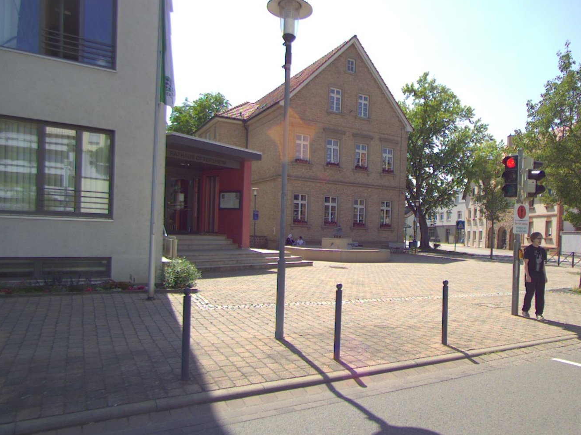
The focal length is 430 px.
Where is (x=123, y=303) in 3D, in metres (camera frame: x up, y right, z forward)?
(-1.47, -2.89, 7.92)

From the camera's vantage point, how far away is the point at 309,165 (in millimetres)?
31214

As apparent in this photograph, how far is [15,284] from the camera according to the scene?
875 cm

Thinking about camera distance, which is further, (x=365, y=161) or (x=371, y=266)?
(x=365, y=161)

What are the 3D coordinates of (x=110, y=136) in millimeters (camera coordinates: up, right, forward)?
(1747, -4008, 10407)

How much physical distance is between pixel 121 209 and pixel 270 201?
20.9 m

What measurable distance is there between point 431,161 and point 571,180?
86.1 ft

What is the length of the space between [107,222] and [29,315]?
3.82 m

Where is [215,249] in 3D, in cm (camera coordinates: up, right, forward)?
(-107, -254, 1538)

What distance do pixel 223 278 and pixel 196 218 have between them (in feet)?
27.2

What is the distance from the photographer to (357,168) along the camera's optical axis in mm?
32767

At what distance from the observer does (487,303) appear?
929 cm

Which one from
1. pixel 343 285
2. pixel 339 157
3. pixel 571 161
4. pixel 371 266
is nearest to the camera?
pixel 343 285

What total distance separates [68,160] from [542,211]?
45.6 m

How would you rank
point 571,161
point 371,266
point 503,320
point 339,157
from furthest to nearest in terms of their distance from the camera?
point 339,157 > point 371,266 > point 571,161 > point 503,320

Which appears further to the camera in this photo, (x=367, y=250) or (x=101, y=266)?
(x=367, y=250)

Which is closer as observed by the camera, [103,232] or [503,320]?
[503,320]

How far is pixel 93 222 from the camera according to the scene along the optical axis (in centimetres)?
1021

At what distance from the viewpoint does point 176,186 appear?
61.9 ft

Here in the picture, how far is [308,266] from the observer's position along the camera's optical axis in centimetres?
1570

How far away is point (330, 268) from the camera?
15.5 metres

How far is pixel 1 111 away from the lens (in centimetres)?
955

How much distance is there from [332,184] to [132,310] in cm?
2554
